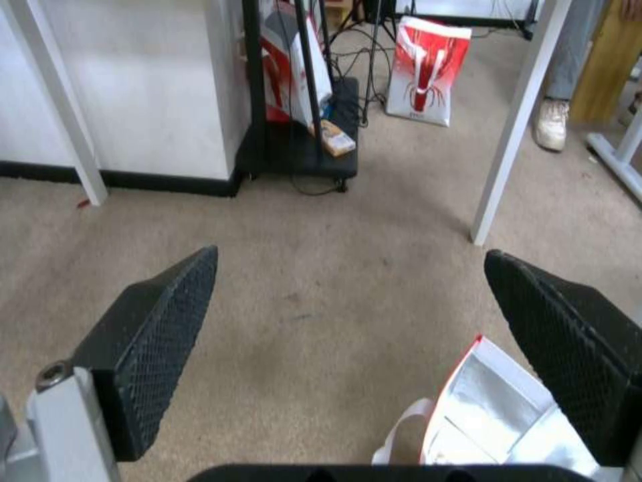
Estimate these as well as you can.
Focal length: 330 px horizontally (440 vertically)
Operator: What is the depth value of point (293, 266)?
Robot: Around 0.882 m.
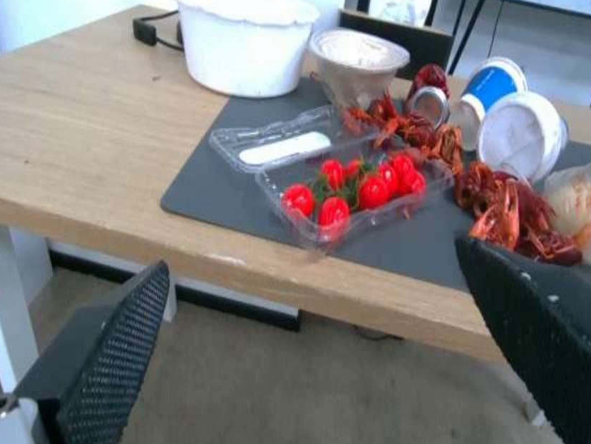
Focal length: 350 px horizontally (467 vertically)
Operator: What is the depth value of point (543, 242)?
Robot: Around 0.318 m.
